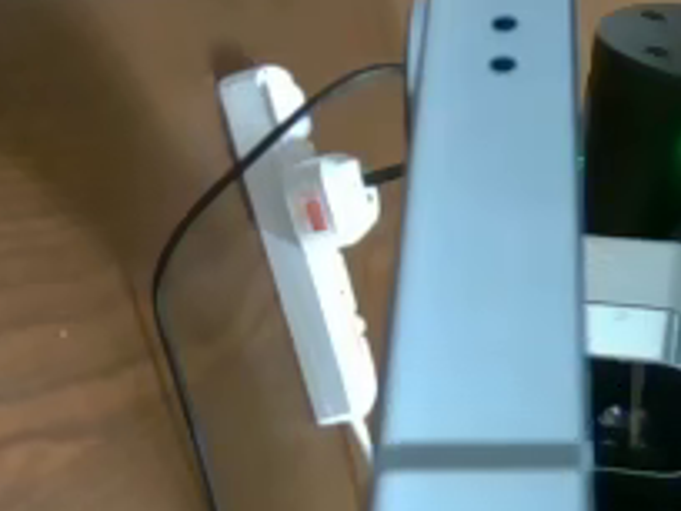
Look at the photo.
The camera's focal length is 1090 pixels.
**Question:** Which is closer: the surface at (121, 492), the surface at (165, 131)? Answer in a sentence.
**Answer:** Of the surface at (121, 492) and the surface at (165, 131), nearest the camera position is the surface at (121, 492).

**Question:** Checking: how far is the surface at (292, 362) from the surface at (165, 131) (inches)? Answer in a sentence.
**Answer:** The distance separating the surface at (292, 362) and the surface at (165, 131) is roughly 5.9in.

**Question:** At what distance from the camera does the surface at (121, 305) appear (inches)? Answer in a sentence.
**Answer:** The scene depth at the surface at (121, 305) is 18.8in.

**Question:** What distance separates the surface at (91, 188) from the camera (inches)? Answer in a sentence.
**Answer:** The surface at (91, 188) has a depth from the camera of 18.8in.

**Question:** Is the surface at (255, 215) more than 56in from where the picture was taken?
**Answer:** nope

